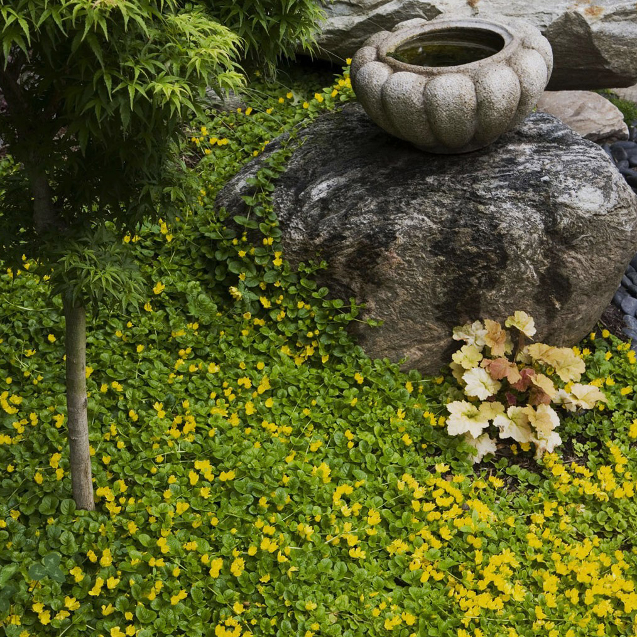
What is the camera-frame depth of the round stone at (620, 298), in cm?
472.3
